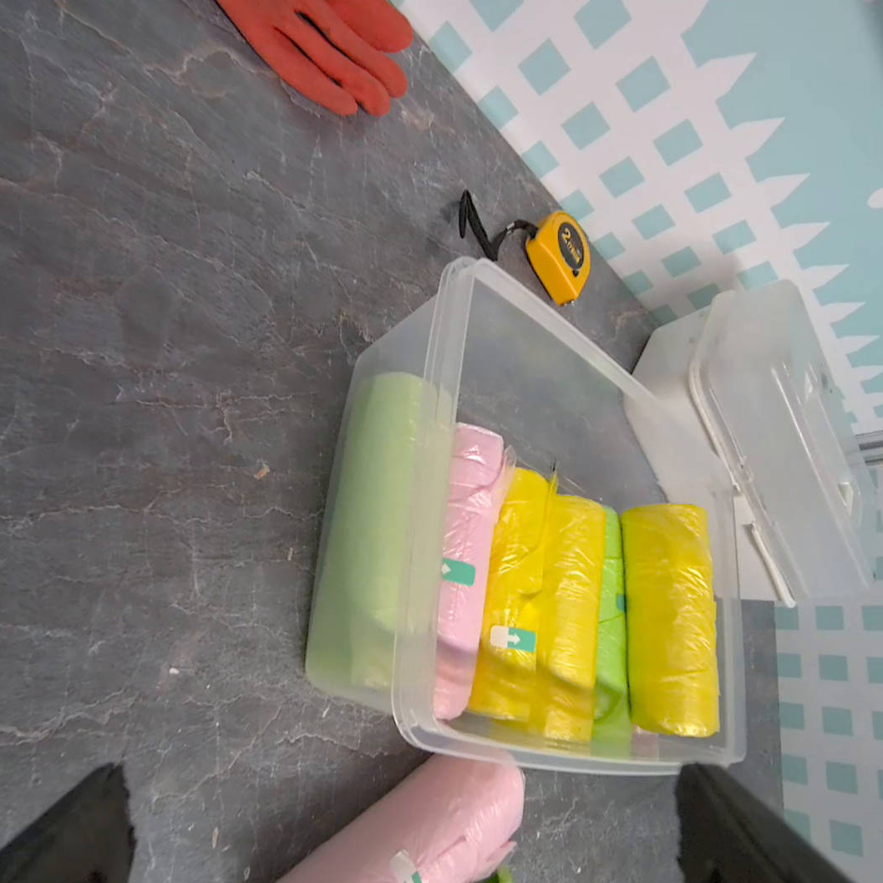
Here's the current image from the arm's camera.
Turned upside down, would this picture show the yellow tape measure on the gripper's left? yes
For a person standing where the camera is and facing the same way, which hand, right or left, is nearer to the yellow roll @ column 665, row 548? right
Pulling the yellow roll to centre it in the picture: is the trailing edge its left or right side? right
